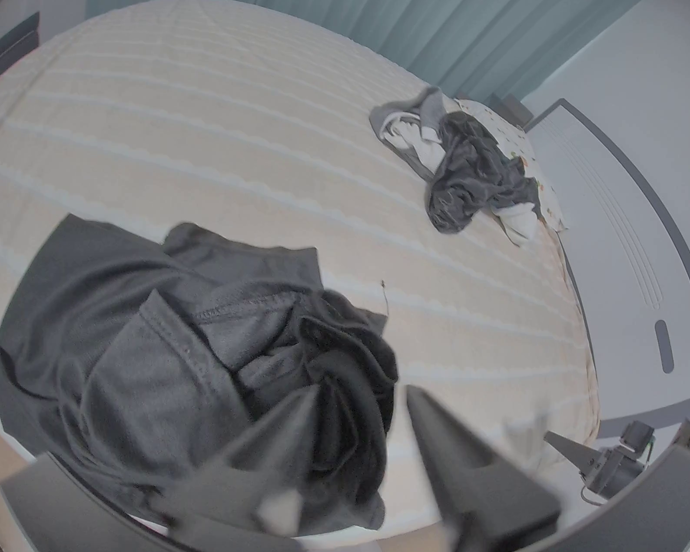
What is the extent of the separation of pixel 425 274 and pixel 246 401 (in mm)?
235

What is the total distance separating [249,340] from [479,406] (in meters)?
0.27

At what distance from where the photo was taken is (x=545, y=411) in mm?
281

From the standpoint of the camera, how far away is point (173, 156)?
0.19 m

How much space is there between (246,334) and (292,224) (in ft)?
0.39

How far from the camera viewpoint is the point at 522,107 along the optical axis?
3.093 feet

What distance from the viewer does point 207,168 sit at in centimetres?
20.4

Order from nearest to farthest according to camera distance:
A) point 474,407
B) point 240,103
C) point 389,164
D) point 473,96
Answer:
point 474,407 < point 240,103 < point 389,164 < point 473,96

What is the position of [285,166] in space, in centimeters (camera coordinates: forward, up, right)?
(24.8, 12.8, -7.2)

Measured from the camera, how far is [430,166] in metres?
0.34

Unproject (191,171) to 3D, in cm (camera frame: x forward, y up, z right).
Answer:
(19.5, 10.6, -15.8)

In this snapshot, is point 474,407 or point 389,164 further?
point 389,164

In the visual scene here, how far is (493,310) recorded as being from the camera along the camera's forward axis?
1.027 ft

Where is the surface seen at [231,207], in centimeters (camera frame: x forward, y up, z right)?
(20.0, 6.5, -10.9)

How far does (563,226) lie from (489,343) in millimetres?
812

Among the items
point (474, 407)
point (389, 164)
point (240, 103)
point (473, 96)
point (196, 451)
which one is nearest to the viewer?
point (196, 451)

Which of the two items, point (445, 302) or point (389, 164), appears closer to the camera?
point (445, 302)

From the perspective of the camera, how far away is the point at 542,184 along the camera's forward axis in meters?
0.61

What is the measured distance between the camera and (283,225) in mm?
217

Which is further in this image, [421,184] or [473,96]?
[473,96]

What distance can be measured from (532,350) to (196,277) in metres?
0.51

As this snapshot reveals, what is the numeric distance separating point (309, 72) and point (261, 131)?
290 mm

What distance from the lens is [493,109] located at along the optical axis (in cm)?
108.7
